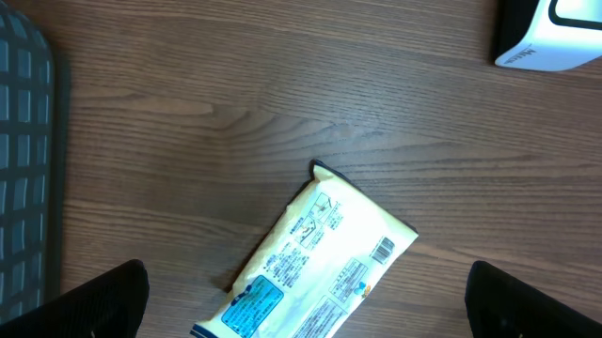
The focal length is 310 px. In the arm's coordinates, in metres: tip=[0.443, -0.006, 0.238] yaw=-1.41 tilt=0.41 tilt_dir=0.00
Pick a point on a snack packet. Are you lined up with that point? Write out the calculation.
Snack packet: pixel (315, 268)
Going straight down, the gripper lands at: (285, 188)
Error right in the picture: about 0.031 m
Error up in the picture: about -0.080 m
Picture right, in the arm's axes = (cos(yaw), sin(yaw)) = (cos(-1.41), sin(-1.41)) = (0.160, -0.987)
Picture up, in the arm's axes = (-sin(yaw), cos(yaw)) = (0.987, 0.160)
Move = error right * picture right + error up * picture up = 0.031 * (0.160, -0.987) + (-0.080) * (0.987, 0.160) = (-0.074, -0.043) m
Target = tip + move = (0.443, -0.006) + (-0.074, -0.043) = (0.369, -0.049) m
Distance to move = sqrt((-0.074)^2 + (-0.043)^2) = 0.086 m
Lined up (within 0.02 m)? 0.086 >= 0.02, so no
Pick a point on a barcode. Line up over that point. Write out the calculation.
Barcode: pixel (385, 249)
Going straight down, the gripper lands at: (285, 188)
Error right in the picture: about 0.100 m
Error up in the picture: about -0.057 m
Picture right, in the arm's axes = (cos(yaw), sin(yaw)) = (cos(-1.41), sin(-1.41)) = (0.160, -0.987)
Picture up, in the arm's axes = (-sin(yaw), cos(yaw)) = (0.987, 0.160)
Move = error right * picture right + error up * picture up = 0.100 * (0.160, -0.987) + (-0.057) * (0.987, 0.160) = (-0.040, -0.108) m
Target = tip + move = (0.443, -0.006) + (-0.040, -0.108) = (0.403, -0.114) m
Distance to move = sqrt((-0.040)^2 + (-0.108)^2) = 0.115 m
Lined up before the move (within 0.02 m)? 0.115 >= 0.02, so no
